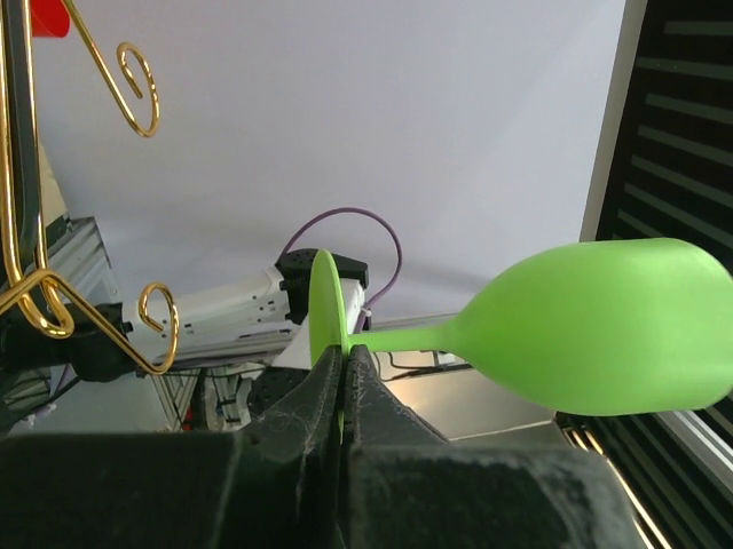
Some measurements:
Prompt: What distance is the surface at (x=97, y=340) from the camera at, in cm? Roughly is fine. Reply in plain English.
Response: Relative to the camera, the surface at (x=97, y=340) sits at a depth of 50 cm.

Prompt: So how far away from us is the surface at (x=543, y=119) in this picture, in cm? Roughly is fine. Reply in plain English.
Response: The surface at (x=543, y=119) is at a depth of 77 cm.

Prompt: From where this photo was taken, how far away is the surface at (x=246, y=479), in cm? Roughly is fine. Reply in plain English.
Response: Along the camera's viewing axis, the surface at (x=246, y=479) is 4 cm out.

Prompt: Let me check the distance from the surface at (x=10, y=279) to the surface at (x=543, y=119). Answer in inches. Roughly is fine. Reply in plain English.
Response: The estimated distance from the surface at (x=543, y=119) to the surface at (x=10, y=279) is 31 in.

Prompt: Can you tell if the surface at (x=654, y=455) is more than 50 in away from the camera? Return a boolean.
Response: True

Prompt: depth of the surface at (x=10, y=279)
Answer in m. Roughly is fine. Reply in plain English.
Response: The distance between the lens and the surface at (x=10, y=279) is 0.16 m.

